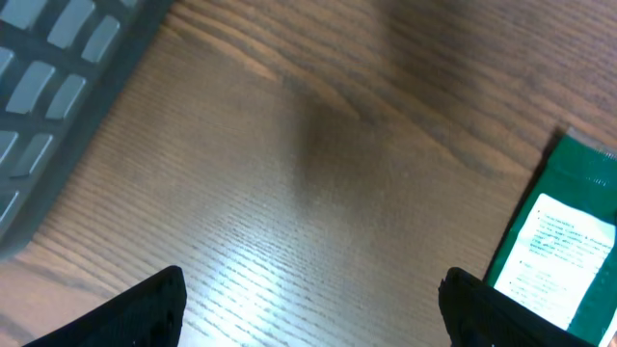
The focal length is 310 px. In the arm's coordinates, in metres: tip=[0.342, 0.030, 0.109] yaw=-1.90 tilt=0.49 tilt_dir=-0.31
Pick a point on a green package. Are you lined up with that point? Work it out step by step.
Green package: pixel (553, 269)
Going straight down, the gripper lands at: (310, 230)
Offset right in the image ≈ 0.157 m
Offset up in the image ≈ -0.021 m
Image right, in the arm's axes = (cos(yaw), sin(yaw)) = (cos(-1.90), sin(-1.90)) = (-0.323, -0.946)
Image up, in the arm's axes = (-sin(yaw), cos(yaw)) = (0.946, -0.323)
Move = offset right × image right + offset up × image up = 0.157 × (-0.323, -0.946) + (-0.021) × (0.946, -0.323) = (-0.071, -0.142) m
Goal = tip + move = (0.342, 0.030) + (-0.071, -0.142) = (0.271, -0.112) m
Distance to move = √((-0.071)² + (-0.142)²) = 0.159 m
Lined up (within 0.02 m)? 0.159 ≥ 0.02, so no
